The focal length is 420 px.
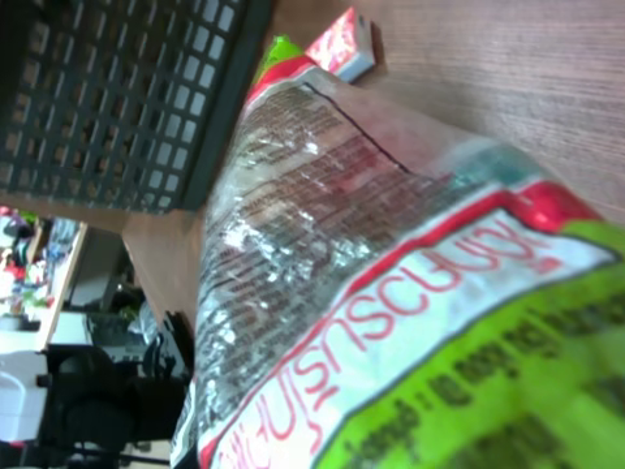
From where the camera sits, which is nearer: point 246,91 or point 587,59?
point 587,59

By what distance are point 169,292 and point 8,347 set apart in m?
2.023

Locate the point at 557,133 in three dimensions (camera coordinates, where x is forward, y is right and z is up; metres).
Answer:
(0.231, 0.130, 0.053)

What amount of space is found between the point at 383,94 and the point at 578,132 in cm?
15.4

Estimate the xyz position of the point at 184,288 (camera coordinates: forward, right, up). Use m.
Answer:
(0.563, -0.174, -0.073)

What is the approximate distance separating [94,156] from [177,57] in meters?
0.151

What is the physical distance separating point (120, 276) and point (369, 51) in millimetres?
2370

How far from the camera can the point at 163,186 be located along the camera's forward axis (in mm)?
529

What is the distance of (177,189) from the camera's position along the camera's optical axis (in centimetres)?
54.2

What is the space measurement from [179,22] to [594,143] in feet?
1.424

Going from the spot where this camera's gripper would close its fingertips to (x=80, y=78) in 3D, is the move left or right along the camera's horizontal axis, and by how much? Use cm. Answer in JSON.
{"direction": "left", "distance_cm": 24.0}

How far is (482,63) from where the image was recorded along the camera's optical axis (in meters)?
0.276

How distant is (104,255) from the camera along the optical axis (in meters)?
2.289

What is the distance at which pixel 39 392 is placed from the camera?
0.313 meters

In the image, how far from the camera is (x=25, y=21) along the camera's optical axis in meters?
0.381

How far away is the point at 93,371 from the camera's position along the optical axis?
35.5 cm

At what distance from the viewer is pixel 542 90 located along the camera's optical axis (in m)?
0.243

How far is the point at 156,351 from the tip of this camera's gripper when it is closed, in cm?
46.8

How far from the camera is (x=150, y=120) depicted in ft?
1.605

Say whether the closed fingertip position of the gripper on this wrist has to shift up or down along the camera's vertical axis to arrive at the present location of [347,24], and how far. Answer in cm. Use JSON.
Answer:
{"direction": "up", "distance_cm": 20.8}

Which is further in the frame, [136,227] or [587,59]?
[136,227]

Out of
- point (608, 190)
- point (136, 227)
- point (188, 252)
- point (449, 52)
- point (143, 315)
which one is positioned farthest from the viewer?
point (143, 315)

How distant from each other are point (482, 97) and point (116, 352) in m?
2.319

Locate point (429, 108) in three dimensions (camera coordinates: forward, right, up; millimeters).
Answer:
(302, 81, 88)

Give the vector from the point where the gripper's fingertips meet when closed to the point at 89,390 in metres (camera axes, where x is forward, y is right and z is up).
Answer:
(0.243, -0.179, -0.095)

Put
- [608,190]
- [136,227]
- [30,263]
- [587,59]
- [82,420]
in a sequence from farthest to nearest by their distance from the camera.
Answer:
[30,263], [136,227], [82,420], [587,59], [608,190]

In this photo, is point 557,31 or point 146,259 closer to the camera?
point 557,31
